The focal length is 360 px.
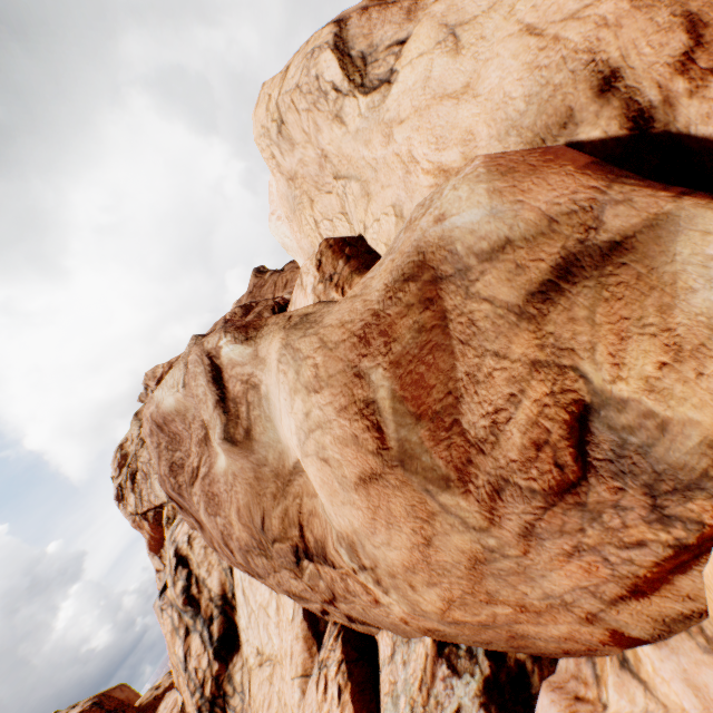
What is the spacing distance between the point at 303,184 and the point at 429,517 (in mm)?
12034

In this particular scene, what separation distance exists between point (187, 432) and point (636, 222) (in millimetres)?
12458

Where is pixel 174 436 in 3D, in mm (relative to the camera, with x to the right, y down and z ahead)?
(-6323, 2765, 12375)

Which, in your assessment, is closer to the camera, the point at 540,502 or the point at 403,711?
the point at 540,502

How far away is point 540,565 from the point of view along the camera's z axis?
186 inches

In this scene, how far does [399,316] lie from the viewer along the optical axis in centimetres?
589

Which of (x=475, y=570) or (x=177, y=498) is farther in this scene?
(x=177, y=498)

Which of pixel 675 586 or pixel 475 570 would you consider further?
pixel 475 570

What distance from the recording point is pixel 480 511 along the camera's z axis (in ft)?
15.6

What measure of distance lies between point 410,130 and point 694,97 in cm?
516

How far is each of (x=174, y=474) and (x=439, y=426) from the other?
1088 centimetres

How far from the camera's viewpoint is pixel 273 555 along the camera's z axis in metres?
8.89

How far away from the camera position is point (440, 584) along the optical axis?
5613mm

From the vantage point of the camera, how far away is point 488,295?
532cm

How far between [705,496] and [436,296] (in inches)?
158

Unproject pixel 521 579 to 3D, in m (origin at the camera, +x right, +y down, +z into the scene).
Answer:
(2.32, 3.13, 4.99)

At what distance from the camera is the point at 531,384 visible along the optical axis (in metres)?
4.78

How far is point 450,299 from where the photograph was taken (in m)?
5.71

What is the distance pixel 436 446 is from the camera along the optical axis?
5109 millimetres

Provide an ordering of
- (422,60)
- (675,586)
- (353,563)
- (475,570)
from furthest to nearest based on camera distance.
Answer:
(422,60) → (353,563) → (475,570) → (675,586)

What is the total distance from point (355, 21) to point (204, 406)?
38.7 ft

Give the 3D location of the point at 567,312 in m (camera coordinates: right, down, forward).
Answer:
(2.83, -0.59, 4.78)

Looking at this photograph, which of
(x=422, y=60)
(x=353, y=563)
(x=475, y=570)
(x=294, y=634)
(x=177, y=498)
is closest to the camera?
(x=475, y=570)
